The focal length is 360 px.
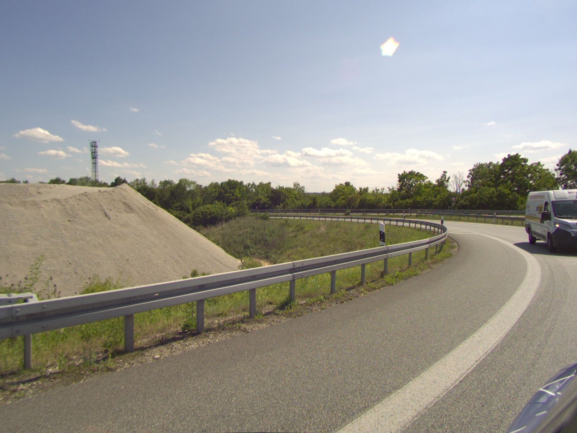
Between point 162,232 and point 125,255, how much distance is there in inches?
243

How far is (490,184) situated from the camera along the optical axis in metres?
66.0

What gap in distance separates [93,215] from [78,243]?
4.05 meters

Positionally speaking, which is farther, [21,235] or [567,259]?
[21,235]

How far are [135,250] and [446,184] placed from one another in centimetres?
6533

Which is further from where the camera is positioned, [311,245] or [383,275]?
[311,245]

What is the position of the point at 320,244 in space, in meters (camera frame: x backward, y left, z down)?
(-44.55, -3.78, 3.36)

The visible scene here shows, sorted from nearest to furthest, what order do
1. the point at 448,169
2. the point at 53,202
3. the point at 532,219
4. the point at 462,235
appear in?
the point at 532,219 → the point at 462,235 → the point at 53,202 → the point at 448,169

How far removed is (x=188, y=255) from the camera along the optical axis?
33.5m

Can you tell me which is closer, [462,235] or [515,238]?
[515,238]

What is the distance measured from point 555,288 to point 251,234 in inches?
1870

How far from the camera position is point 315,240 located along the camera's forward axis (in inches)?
1911

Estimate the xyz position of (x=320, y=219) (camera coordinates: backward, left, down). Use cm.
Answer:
(-6397, -555, 51)

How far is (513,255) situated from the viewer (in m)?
13.6

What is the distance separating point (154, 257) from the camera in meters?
30.0

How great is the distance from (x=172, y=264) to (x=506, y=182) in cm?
5803

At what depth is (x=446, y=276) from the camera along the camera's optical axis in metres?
9.27

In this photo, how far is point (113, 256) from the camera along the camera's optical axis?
2751 centimetres

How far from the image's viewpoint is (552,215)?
15100 mm

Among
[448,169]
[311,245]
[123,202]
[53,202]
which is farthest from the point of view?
[448,169]

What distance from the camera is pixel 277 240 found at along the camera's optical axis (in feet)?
171

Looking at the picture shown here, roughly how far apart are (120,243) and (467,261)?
2614cm

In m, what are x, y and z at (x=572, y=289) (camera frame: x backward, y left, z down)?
(-7.59, -5.64, 1.40)
